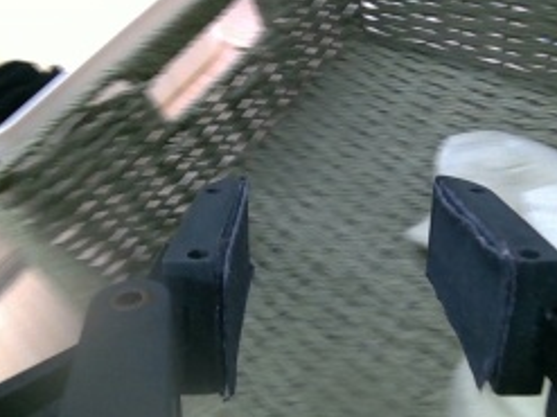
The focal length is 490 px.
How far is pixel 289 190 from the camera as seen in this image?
0.974 ft

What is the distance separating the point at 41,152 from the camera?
0.215 metres

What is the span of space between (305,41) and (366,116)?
0.062 metres

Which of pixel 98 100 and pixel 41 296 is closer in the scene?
pixel 98 100

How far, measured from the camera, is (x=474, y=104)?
0.292 m

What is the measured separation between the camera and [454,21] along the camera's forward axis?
29.6 cm

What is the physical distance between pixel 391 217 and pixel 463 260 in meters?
0.187

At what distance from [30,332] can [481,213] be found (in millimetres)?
300

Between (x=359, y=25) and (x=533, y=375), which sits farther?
(x=359, y=25)

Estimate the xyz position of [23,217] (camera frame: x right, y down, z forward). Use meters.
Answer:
(-0.114, 0.004, 0.223)

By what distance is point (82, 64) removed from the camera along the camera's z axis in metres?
0.310

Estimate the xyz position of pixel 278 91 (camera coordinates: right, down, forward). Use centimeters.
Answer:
(0.0, -7.7, 31.6)

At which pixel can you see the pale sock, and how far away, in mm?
(544,194), 230 mm

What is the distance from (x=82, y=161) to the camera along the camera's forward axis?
9.10 inches

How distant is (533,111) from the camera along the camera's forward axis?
0.276 meters

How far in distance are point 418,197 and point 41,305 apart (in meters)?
0.240

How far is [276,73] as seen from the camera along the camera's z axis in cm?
30.6

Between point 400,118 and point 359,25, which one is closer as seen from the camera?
point 400,118
